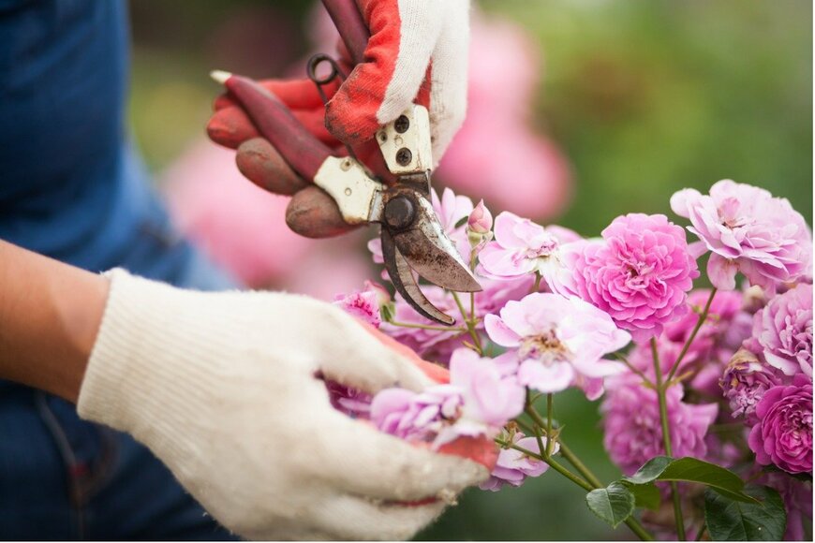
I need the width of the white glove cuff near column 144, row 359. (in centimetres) 8.3 cm
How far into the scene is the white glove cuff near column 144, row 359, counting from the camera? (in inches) 27.3 in
